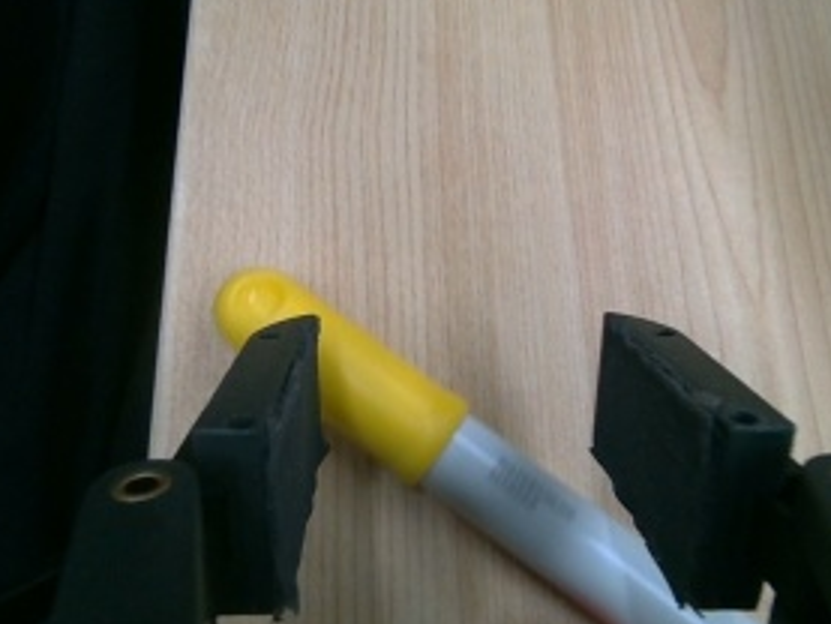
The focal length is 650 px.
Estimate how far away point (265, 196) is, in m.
0.133
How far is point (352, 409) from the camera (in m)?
0.103
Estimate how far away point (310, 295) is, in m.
0.100
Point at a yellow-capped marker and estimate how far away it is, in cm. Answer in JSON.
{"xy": [388, 409], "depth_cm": 10.3}
